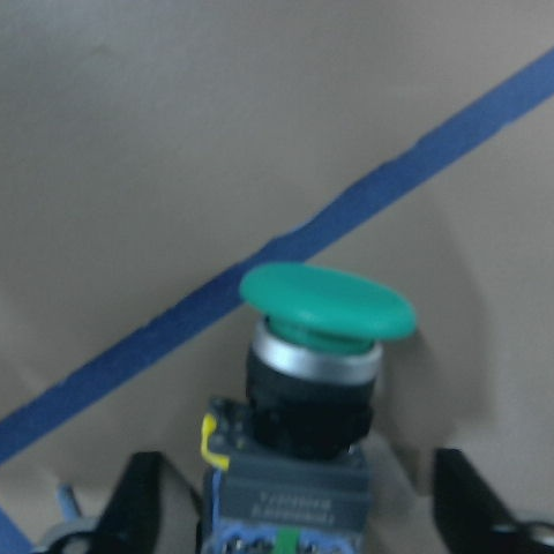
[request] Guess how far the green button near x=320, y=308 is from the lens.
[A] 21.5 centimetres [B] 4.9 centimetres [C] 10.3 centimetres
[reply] C
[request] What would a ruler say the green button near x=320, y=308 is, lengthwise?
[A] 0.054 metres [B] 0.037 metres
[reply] B
